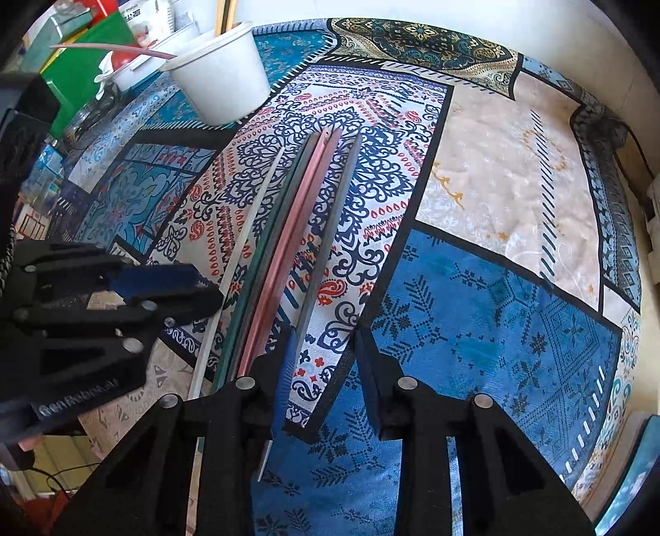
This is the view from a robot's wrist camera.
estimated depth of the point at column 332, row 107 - 19.8 cm
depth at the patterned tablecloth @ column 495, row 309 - 12.0 cm
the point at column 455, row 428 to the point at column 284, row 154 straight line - 20.1 cm
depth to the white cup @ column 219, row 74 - 16.1 cm
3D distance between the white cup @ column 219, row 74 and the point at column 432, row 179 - 20.2 cm
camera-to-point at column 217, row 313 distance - 14.5 cm
